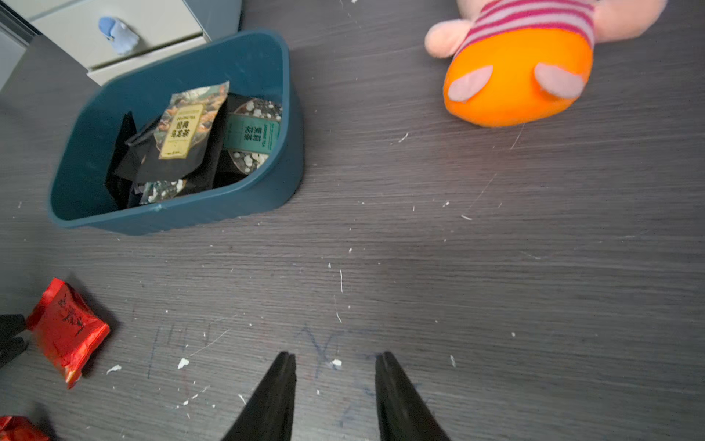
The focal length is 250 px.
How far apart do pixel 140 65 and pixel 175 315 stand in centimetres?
28.1

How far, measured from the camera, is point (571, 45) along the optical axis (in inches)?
5.80

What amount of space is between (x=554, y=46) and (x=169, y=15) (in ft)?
1.124

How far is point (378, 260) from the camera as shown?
0.655 feet

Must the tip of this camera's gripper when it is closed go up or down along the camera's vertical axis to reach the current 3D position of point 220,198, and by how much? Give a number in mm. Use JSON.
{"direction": "up", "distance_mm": 67}

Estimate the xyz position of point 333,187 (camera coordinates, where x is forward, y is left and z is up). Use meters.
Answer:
(0.231, 0.008, 0.030)

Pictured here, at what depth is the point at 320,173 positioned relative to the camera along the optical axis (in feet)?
0.789

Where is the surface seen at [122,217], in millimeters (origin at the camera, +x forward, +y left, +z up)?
(199, 177, 3)

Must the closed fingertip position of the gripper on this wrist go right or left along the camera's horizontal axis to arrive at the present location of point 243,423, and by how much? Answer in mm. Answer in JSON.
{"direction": "left", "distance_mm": 26}

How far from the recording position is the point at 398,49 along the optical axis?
0.265 meters

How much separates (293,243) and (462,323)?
146mm

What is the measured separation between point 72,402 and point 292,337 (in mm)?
226

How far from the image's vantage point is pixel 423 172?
21.3cm

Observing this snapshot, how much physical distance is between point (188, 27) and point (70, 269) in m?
0.292

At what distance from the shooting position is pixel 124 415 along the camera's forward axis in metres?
0.212

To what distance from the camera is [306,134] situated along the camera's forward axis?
261mm

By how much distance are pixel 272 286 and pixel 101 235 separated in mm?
241

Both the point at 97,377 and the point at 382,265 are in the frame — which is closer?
the point at 382,265

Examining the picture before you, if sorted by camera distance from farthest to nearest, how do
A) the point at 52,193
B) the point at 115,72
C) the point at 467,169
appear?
the point at 115,72
the point at 52,193
the point at 467,169

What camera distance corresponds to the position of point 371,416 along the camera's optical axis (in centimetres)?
16.7

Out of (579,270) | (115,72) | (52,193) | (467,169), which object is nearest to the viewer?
(579,270)

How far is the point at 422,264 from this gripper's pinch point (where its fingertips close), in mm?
114

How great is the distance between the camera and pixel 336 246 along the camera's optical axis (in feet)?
0.697

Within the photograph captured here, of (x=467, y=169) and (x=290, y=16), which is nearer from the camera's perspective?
(x=467, y=169)

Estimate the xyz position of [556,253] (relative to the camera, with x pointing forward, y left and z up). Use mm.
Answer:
(170, -148, -20)

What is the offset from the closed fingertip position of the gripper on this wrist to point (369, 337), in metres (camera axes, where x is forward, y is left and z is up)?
(0.088, -0.020, -0.029)
